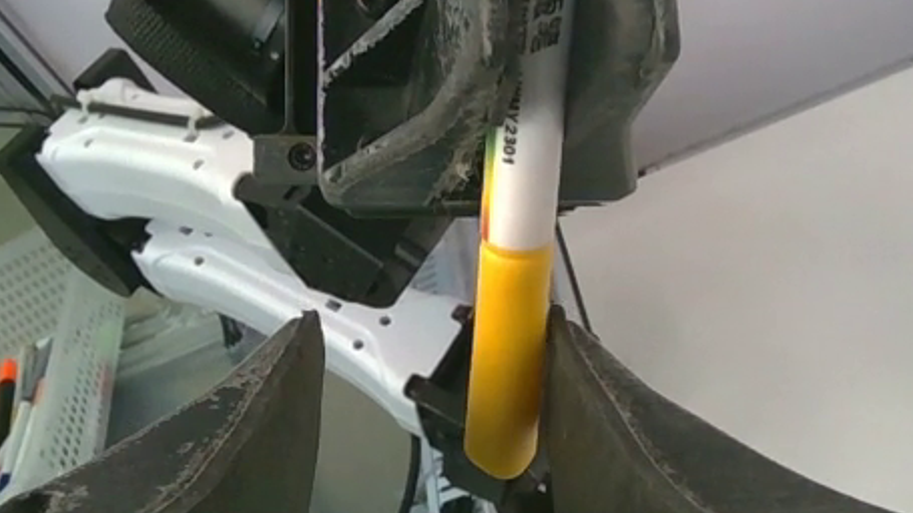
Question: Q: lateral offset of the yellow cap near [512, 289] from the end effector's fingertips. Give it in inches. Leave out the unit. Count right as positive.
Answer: 0.5

